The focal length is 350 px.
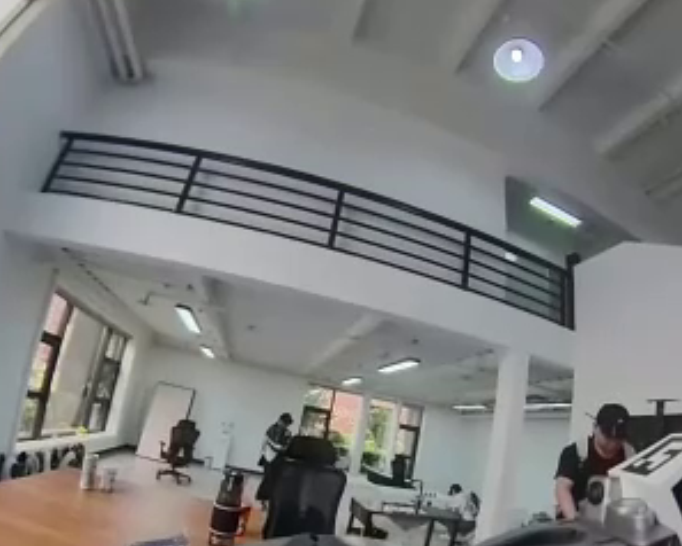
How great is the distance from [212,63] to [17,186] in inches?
107.71

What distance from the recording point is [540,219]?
5863 mm

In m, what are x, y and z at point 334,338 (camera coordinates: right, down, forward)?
(-0.091, 0.922, 4.884)

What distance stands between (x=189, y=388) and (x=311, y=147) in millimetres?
5330

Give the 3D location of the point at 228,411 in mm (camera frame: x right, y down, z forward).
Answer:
(-2342, 2823, 6534)

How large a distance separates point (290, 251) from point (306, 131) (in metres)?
1.719

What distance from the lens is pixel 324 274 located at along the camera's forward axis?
3.190 metres

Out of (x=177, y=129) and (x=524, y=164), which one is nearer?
(x=177, y=129)

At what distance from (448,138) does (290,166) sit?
2.134m

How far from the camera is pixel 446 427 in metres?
6.452

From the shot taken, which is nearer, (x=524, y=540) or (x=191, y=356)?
(x=524, y=540)

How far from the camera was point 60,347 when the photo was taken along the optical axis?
13.940 feet

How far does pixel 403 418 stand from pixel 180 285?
192.55 inches

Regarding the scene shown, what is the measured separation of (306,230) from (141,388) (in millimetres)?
5494

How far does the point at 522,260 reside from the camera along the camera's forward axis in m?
4.287

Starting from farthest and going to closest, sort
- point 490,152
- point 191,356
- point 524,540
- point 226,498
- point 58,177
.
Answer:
point 191,356 > point 490,152 > point 58,177 > point 226,498 > point 524,540

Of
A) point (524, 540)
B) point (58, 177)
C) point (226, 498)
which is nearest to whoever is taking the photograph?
point (524, 540)

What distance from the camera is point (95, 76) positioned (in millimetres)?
3627

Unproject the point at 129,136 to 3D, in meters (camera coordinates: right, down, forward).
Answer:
(-2.341, -1.678, 3.623)

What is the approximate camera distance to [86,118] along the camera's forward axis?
142.22 inches

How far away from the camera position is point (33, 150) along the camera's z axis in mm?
2858

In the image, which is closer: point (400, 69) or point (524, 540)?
point (524, 540)

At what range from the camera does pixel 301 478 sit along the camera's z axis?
6.309 ft
